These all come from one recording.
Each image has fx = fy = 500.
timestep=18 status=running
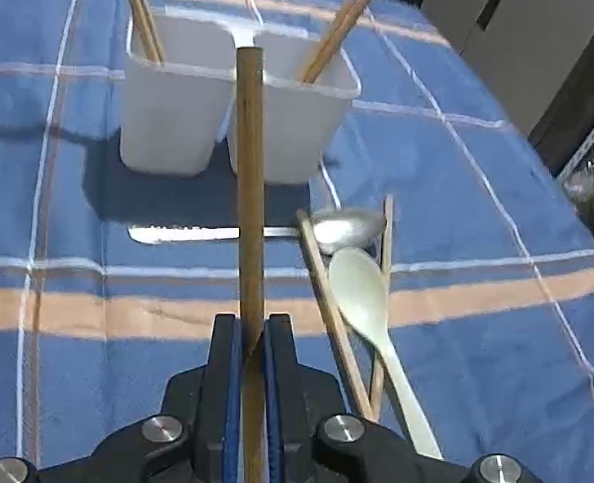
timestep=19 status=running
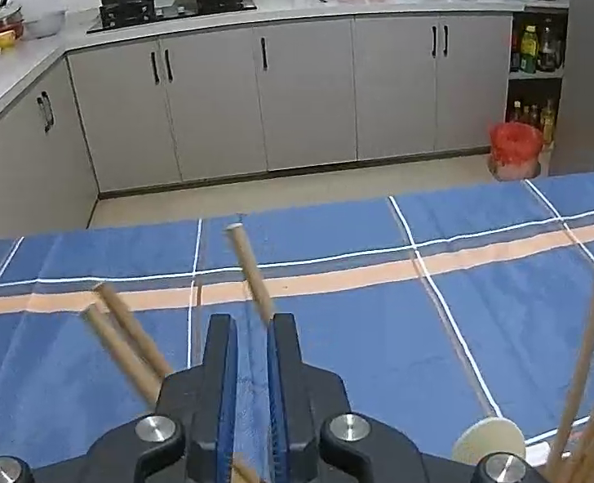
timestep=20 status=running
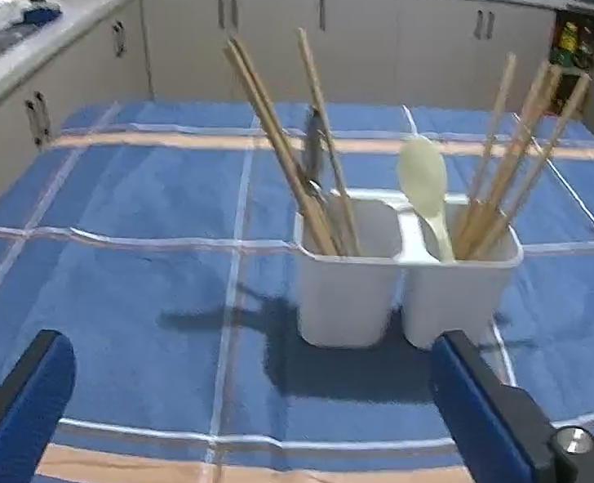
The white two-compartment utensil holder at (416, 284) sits 33 cm from the camera.
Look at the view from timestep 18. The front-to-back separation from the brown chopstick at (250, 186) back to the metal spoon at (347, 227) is 24 cm.
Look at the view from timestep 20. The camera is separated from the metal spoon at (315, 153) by 35 cm.
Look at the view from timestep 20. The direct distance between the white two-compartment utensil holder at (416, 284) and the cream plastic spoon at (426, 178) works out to 7 cm.
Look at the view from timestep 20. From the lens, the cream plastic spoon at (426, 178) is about 34 cm away.
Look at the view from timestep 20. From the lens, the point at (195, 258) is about 45 cm away.
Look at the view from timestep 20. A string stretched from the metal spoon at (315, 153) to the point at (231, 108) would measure 40 cm.
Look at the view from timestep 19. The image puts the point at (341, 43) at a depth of 195 cm.
